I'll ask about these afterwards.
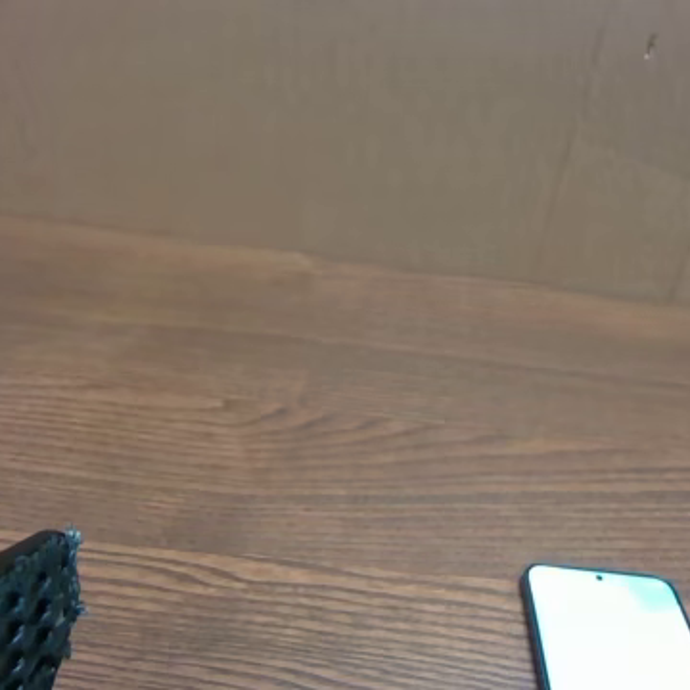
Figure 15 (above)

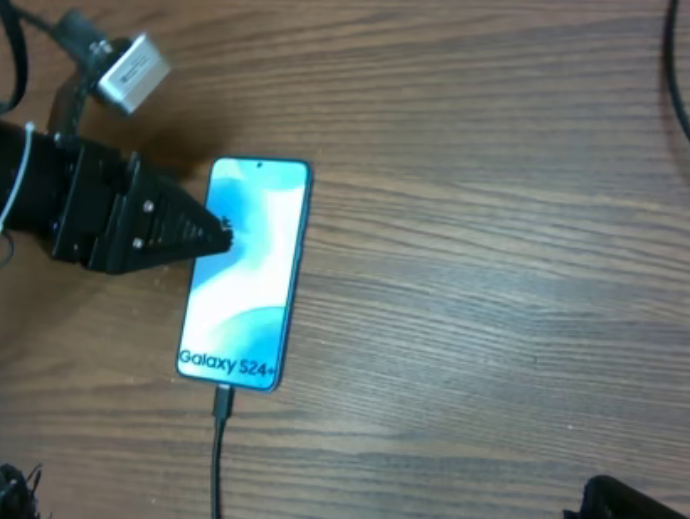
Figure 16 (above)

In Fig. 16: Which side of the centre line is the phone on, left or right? Left.
